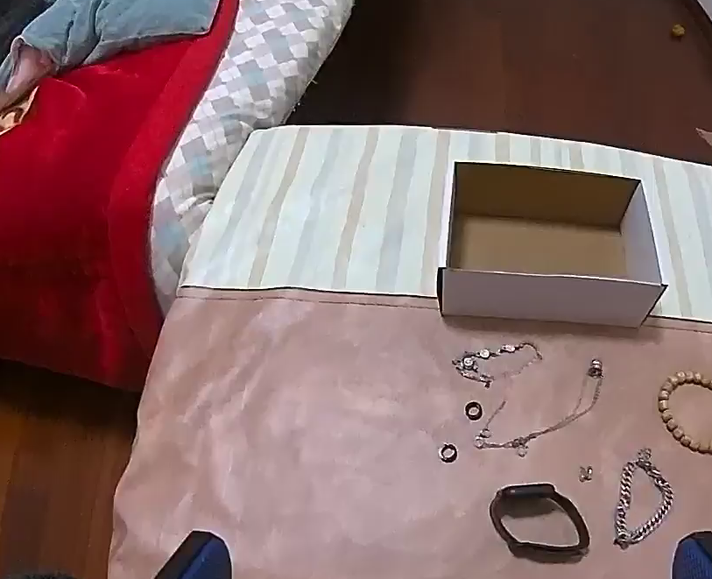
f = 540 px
The distance from the camera to pixel (251, 148) is 61 cm.
From the viewpoint of this photo, pixel (460, 236) is 50 cm away.
The camera sees pixel (707, 482) at a depth of 34 cm.
